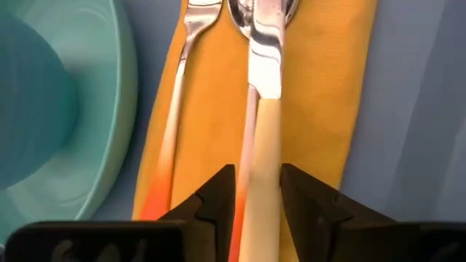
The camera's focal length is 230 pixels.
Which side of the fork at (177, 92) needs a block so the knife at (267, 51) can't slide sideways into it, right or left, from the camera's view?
right
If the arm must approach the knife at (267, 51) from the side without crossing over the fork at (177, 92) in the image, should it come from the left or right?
right
